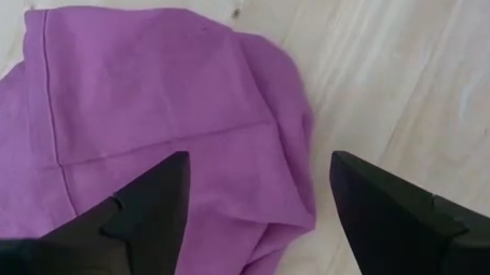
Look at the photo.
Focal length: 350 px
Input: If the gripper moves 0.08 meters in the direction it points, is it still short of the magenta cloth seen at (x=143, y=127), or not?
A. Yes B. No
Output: B
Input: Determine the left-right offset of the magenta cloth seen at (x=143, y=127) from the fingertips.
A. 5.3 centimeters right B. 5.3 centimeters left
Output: B
